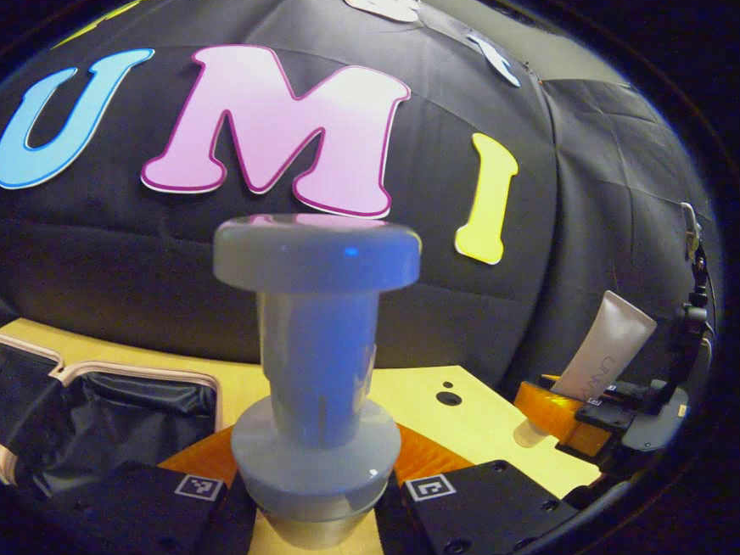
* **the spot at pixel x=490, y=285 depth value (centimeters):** 57
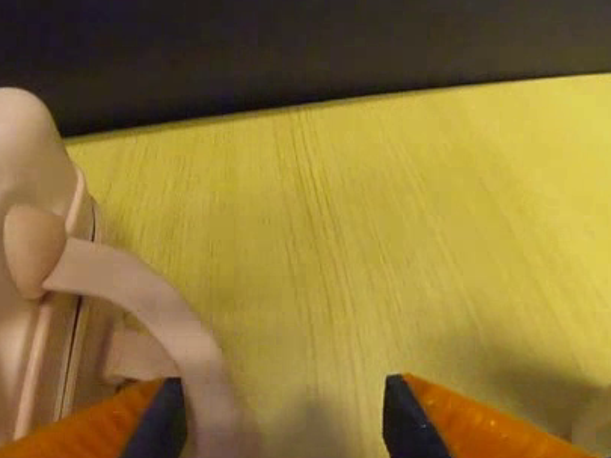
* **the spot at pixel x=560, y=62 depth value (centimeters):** 37
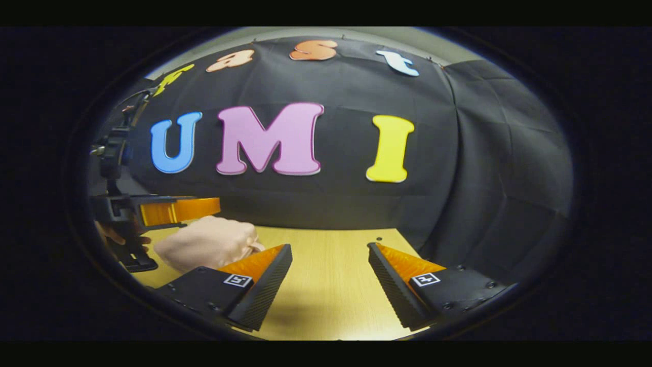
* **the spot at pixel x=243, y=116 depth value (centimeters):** 41
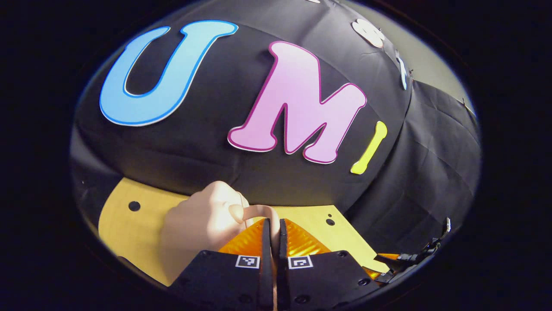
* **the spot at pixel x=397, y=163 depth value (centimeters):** 74
